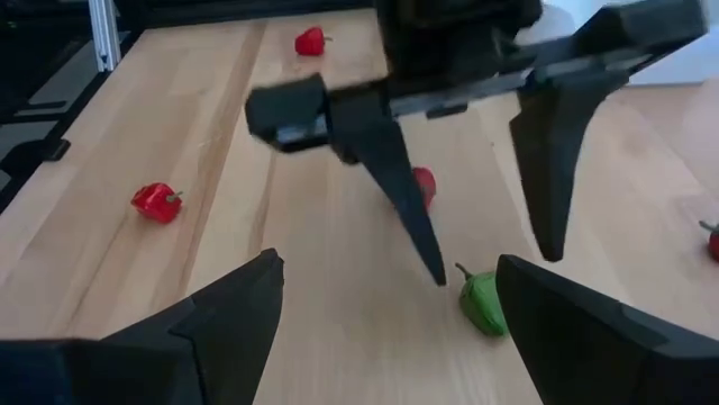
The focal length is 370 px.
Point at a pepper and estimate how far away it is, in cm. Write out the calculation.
Location: (155, 201)
Edges: (139, 191), (178, 212)
Apparent span = √((178 - 139)² + (212 - 191)²) = 44 px
Physical span ≈ 3.2 cm
Depth = focal length · physical span / apparent span = 370 · 3.2 / 44 = 26.9 cm
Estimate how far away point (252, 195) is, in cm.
29.6
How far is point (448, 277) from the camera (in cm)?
23.5
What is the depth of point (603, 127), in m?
0.314
